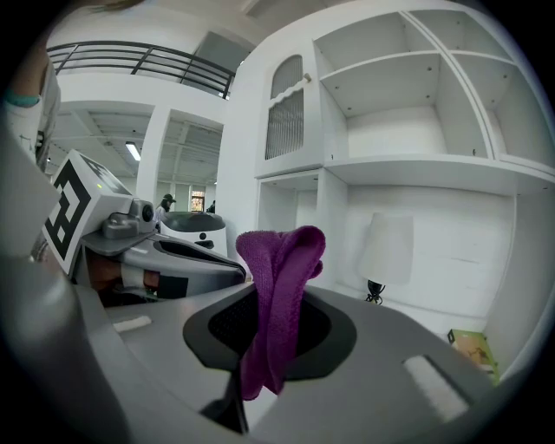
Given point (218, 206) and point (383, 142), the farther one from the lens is point (218, 206).
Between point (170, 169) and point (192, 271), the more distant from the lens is point (170, 169).
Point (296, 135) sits 36.3 cm from the camera.
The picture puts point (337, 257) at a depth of 46.5 cm.
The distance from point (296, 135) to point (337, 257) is 45.6 cm.
